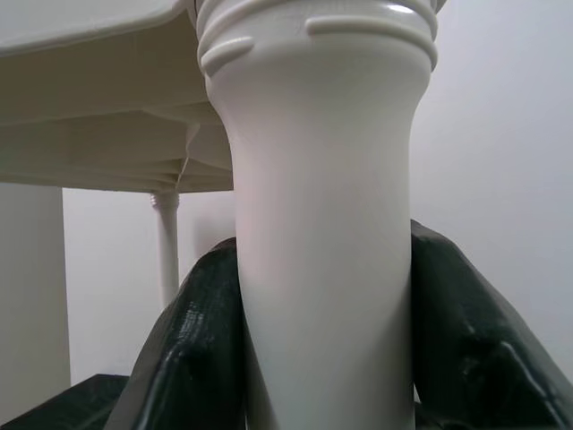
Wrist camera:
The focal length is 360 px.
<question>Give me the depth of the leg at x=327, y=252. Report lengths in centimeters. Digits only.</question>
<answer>6.3</answer>
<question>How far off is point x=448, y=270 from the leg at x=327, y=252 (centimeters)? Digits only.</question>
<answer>2.2</answer>
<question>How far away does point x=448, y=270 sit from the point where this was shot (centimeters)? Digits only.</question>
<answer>6.3</answer>
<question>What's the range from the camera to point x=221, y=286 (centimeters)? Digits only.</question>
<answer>6.6</answer>
